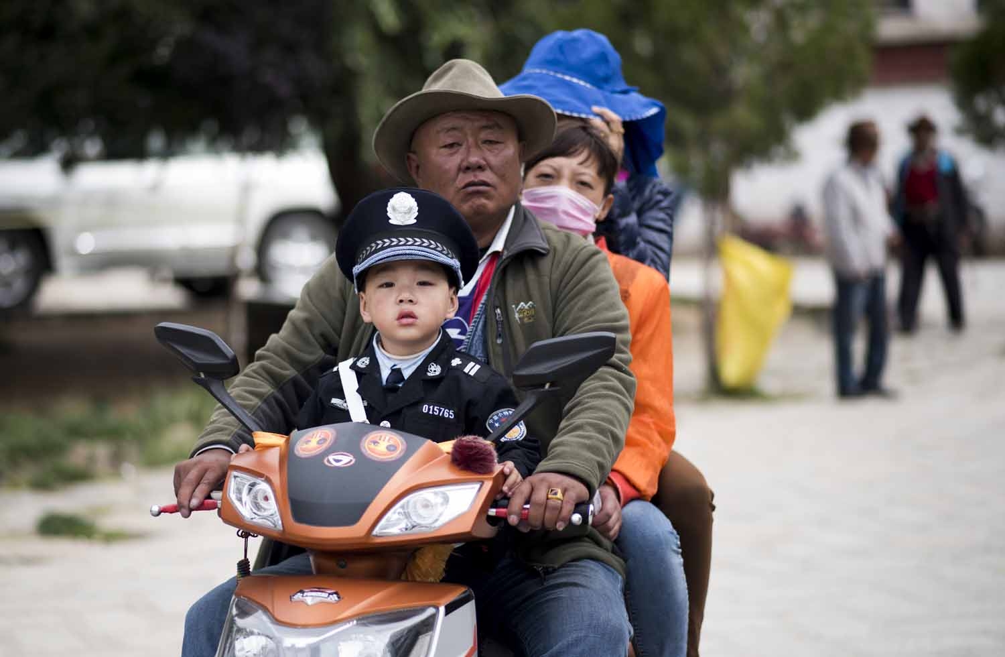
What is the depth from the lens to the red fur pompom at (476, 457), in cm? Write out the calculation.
Edge pixels: (450, 455), (497, 455)
Actual size across the line of sight ≈ 7.9 cm
Size in the image = 497 - 450 = 47 px
Focal length ≈ 2800 px
Distance = focal length * actual size / size in the image = 2800 * 7.9 / 47 = 470.6 cm
